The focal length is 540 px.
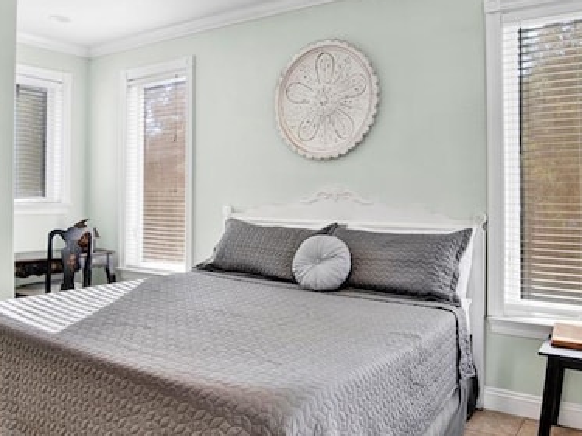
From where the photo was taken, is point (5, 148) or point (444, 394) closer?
point (444, 394)

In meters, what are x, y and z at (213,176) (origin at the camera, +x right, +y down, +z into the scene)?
(-0.63, -0.34, 4.33)

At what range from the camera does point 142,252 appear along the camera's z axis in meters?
4.91

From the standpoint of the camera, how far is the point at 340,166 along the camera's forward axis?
3702mm

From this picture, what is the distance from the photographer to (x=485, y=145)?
10.5 feet

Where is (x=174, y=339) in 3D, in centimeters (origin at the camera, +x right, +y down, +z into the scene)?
(-45, 46, 211)

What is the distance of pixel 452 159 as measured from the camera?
330 cm

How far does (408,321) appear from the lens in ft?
8.07

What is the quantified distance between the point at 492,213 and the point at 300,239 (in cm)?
113

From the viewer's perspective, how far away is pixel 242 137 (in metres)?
4.16

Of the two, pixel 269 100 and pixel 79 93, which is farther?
pixel 79 93

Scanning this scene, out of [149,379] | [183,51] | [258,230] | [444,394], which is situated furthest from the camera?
[183,51]

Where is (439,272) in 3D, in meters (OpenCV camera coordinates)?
(0.77, 0.28, 2.90)

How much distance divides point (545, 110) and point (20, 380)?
9.56 ft

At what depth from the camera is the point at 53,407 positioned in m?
1.95

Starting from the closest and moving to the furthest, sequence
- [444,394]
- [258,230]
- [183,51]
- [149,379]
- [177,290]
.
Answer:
[149,379]
[444,394]
[177,290]
[258,230]
[183,51]

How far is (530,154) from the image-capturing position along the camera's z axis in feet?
10.2

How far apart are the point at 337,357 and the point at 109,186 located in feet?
12.2

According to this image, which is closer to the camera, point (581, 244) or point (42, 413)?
point (42, 413)

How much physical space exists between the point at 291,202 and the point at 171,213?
129cm

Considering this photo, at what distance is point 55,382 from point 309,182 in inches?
90.1

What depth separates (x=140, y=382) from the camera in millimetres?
1713

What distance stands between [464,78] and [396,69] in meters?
0.44
